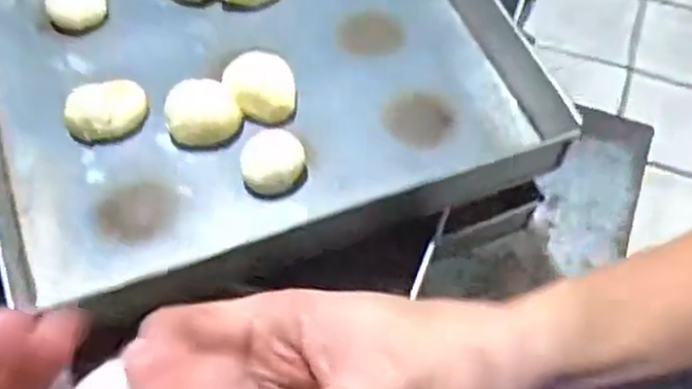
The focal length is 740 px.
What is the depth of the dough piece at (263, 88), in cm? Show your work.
Edge pixels: (259, 50), (259, 124)
Physical size: about 6.6 cm
Size in the image = 124 - 50 = 74 px
Distance = focal length * physical size / size in the image = 740 * 6.6 / 74 = 66.0 cm
